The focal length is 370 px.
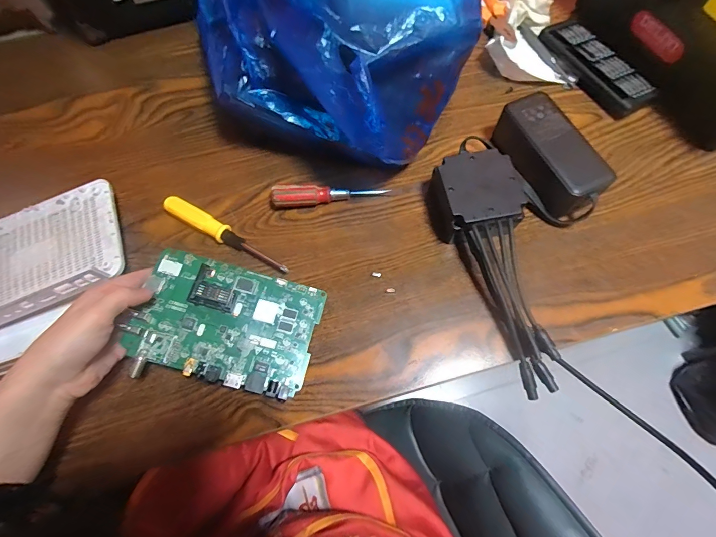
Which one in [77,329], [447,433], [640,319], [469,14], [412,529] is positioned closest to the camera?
[77,329]

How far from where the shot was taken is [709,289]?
361 millimetres

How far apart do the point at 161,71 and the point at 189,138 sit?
0.722 feet

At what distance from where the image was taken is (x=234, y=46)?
0.344 meters

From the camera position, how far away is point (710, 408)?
896mm

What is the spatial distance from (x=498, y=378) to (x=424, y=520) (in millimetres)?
655

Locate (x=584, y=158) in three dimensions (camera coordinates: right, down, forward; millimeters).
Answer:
(223, -108, 364)

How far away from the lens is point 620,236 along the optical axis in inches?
15.16

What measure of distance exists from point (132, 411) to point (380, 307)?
0.248 meters

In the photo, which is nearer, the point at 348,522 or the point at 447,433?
the point at 348,522

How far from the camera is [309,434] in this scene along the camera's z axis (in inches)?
20.31

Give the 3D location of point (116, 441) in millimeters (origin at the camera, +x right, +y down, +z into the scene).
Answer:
(-221, 158, 338)

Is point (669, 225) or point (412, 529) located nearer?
point (669, 225)

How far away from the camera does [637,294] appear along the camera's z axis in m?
0.358

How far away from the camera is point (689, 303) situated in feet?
1.169

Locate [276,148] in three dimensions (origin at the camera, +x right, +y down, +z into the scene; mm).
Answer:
(-97, -143, 440)

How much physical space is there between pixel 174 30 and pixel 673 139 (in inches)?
26.64

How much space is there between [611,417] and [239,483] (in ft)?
3.053

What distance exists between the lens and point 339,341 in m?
0.354

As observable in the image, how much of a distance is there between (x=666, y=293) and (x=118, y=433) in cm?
53.2

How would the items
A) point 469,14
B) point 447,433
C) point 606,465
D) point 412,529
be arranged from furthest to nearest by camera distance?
point 606,465 > point 447,433 > point 412,529 > point 469,14

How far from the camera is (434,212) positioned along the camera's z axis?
398 mm

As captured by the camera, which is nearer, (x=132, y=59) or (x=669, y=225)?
(x=669, y=225)
